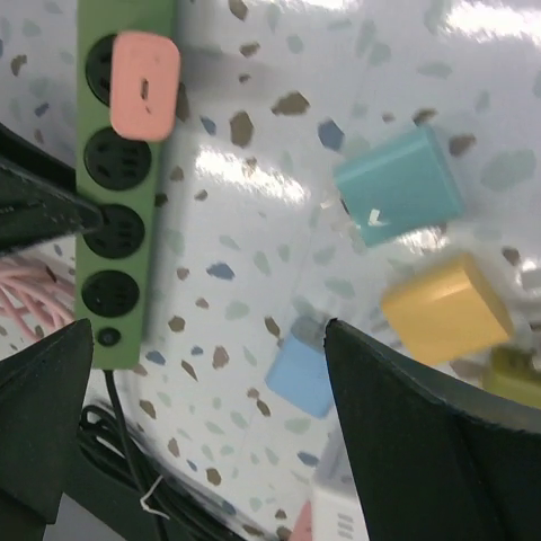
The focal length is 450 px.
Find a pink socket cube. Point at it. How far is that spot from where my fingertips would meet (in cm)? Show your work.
Where the fingertips would meet: pixel (207, 330), depth: about 14.9 cm
Pink socket cube: pixel (147, 59), depth: about 18.3 cm
Ahead = object depth - fingertip depth = 18.3 - 14.9 = 3.4 cm
Right of the fingertips: about -2.6 cm
Down from the fingertips: about -10.9 cm
Distance = sqrt(ahead^2 + right^2 + down^2) = sqrt(3.4^2 + (-2.6)^2 + (-10.9)^2) = 11.7 cm
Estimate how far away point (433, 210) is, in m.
0.186
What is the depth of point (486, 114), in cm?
18.6
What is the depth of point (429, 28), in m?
0.185
